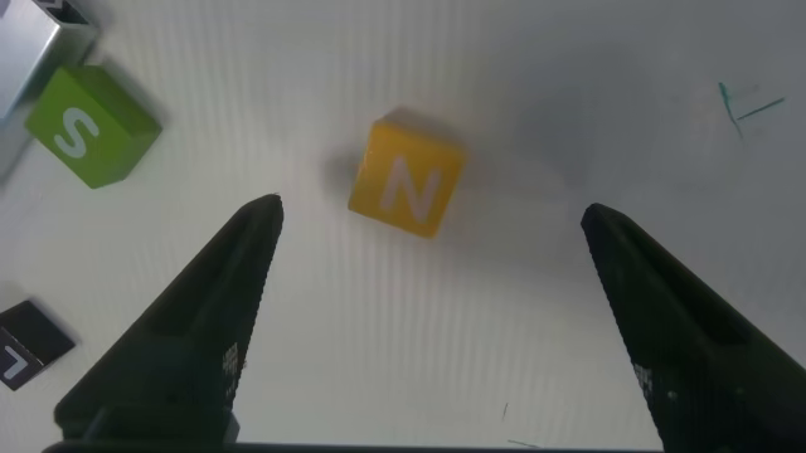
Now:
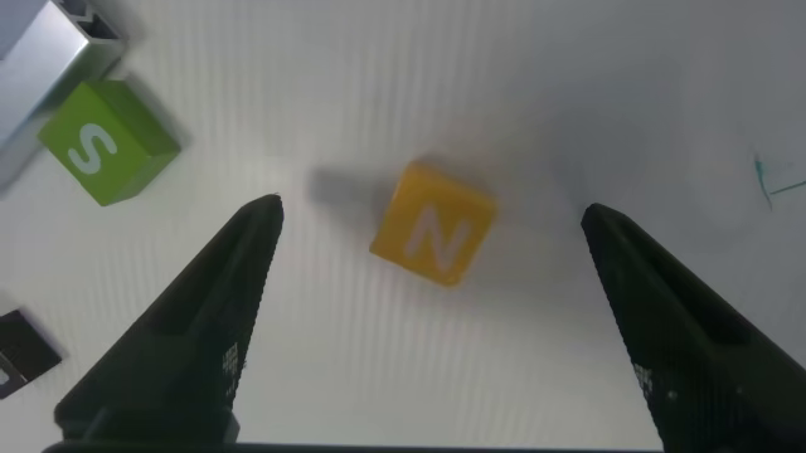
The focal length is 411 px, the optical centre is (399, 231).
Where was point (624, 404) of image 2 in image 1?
[612, 345]
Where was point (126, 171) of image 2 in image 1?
[111, 152]
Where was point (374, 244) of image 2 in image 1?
[351, 201]
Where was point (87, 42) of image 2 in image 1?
[59, 27]
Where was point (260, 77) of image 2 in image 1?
[229, 49]
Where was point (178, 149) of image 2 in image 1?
[159, 127]
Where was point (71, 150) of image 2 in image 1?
[56, 136]
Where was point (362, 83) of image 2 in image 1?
[327, 46]
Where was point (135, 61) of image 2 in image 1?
[109, 44]
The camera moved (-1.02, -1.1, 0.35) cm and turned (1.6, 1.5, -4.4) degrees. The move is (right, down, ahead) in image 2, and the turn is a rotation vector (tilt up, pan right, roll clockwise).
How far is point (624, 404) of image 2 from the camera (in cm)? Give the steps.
In image 1: (612, 345)
Lens distortion: small
With the camera's turn undone = (612, 345) rotated by (-1.6, -1.5, 4.4) degrees = (591, 371)
Disparity in x = 591 - 624 = -33 px
Pixels from centre = 591 - 399 = 192 px
Depth = (focal length * move right - pixels from centre * move ahead) / disparity = (411 * (-1.02) - 192 * 0.35) / (-33) = (-419.22 - 67.2) / (-33) = -486.42 / (-33) = 14.7 cm
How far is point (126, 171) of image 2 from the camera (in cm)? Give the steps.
In image 1: (111, 152)
Lens distortion: small
With the camera's turn undone = (111, 152) rotated by (-1.6, -1.5, 4.4) degrees = (103, 140)
Disparity in y = 140 - 171 = -31 px
Pixels from centre = 140 - 231 = -91 px
Depth = (focal length * move down - pixels from centre * move ahead) / disparity = (411 * (-1.1) - (-91) * 0.35) / (-31) = (-452.1 - (-31.85)) / (-31) = -420.25 / (-31) = 13.6 cm
